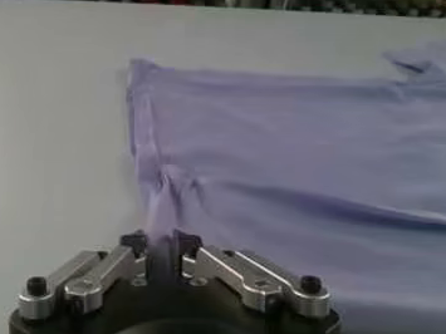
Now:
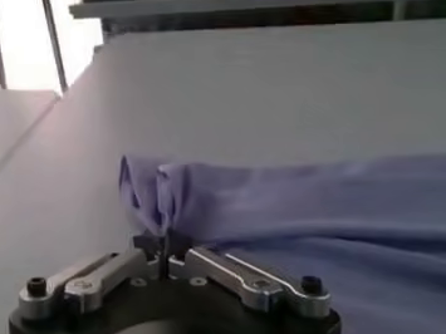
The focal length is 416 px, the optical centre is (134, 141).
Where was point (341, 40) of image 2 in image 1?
[138, 18]
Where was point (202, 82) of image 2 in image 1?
[10, 48]
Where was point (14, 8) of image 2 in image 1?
out of view
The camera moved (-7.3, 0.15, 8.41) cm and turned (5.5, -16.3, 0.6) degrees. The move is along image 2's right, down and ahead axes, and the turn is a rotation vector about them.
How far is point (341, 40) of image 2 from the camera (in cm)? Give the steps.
Same point in image 1: (138, 18)
Lens distortion: small
With the camera's turn undone = (138, 18) rotated by (-5.5, 16.3, -0.6) degrees = (257, 56)
Parallax in x = 257 - 341 = -84 px
Pixels from centre = 257 - 134 = 123 px
Depth = (focal length * move right - pixels from centre * move ahead) / parallax = (416 * (-7.3) - 123 * 8.41) / (-84) = (-3036.8 - 1034.43) / (-84) = -4071.23 / (-84) = 48.5 cm
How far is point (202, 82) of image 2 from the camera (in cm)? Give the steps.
Same point in image 1: (10, 48)
Lens distortion: small
With the camera's turn undone = (10, 48) rotated by (-5.5, 16.3, -0.6) degrees = (132, 93)
Parallax in x = 132 - 202 = -70 px
Pixels from centre = 132 - 134 = -2 px
Depth = (focal length * move right - pixels from centre * move ahead) / parallax = (416 * (-7.3) - (-2) * 8.41) / (-70) = (-3036.8 - (-16.82)) / (-70) = -3019.98 / (-70) = 43.1 cm
